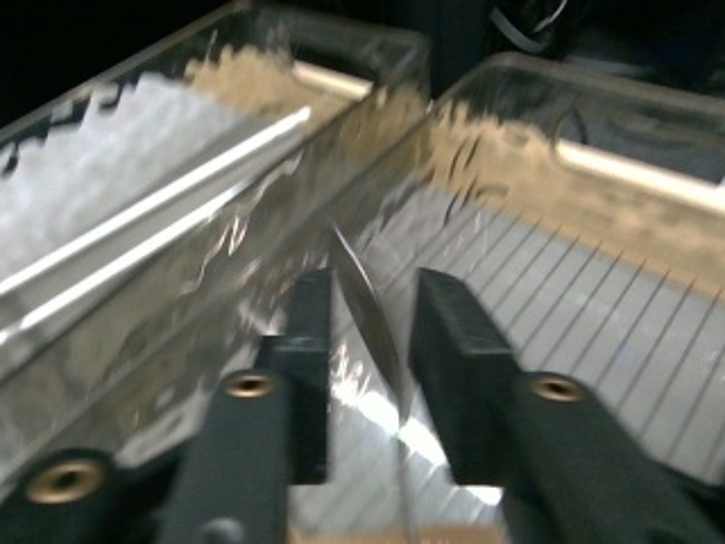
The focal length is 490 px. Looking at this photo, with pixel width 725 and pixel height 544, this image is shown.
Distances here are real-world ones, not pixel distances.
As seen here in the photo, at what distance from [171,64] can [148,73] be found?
0.053 feet

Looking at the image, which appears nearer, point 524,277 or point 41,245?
point 524,277

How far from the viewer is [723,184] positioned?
0.204 metres

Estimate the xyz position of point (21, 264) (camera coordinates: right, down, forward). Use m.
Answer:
(-0.203, -0.005, 0.277)

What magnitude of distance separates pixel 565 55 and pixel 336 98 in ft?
4.779

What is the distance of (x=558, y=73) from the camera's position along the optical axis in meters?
0.217

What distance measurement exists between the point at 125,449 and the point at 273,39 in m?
0.263

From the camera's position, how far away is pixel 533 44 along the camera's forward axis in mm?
1354

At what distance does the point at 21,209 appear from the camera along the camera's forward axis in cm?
26.6

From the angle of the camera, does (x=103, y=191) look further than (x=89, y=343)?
Yes

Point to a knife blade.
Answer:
(368, 311)

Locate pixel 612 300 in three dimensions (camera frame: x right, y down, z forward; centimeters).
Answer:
(11.0, 1.3, 22.6)

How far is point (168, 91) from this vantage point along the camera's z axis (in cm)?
30.5

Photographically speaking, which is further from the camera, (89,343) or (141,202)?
(141,202)

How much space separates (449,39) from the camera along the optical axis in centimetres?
120.0

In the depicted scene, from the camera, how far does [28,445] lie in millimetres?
161

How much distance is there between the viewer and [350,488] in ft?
0.611

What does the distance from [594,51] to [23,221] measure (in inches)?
64.17
